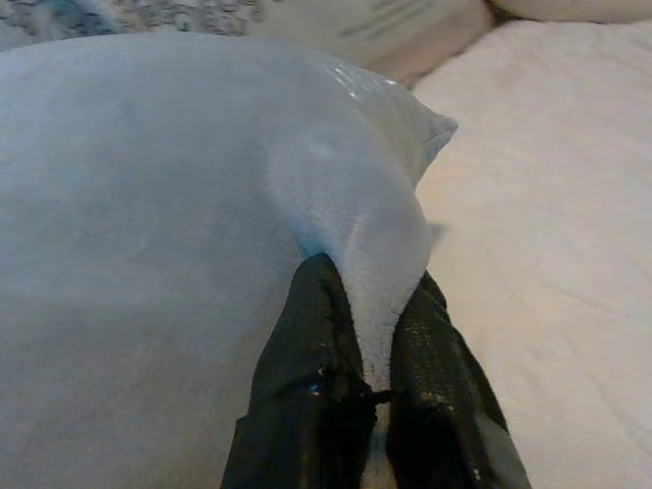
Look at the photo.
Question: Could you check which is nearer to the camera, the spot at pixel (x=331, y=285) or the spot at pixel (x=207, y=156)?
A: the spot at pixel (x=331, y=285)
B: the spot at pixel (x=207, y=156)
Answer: A

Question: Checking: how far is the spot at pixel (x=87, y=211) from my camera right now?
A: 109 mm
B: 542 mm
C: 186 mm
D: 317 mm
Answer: A

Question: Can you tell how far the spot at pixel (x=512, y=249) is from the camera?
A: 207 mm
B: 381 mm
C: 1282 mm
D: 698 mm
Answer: B

